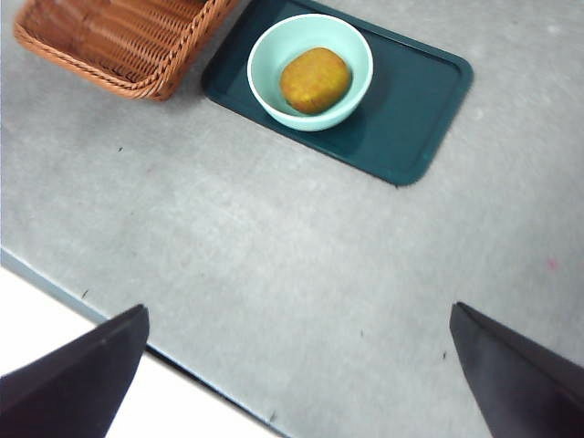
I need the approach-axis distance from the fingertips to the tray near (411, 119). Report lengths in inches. 13.2 inches
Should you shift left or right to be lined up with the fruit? right
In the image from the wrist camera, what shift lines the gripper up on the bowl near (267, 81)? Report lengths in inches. 1.3 inches left, 1.9 inches up
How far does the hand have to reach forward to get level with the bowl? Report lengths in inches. 13.4 inches
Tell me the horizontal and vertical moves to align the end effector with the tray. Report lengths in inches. 4.6 inches right, 0.5 inches up
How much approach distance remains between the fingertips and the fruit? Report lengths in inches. 12.7 inches
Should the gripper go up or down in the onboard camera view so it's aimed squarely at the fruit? up
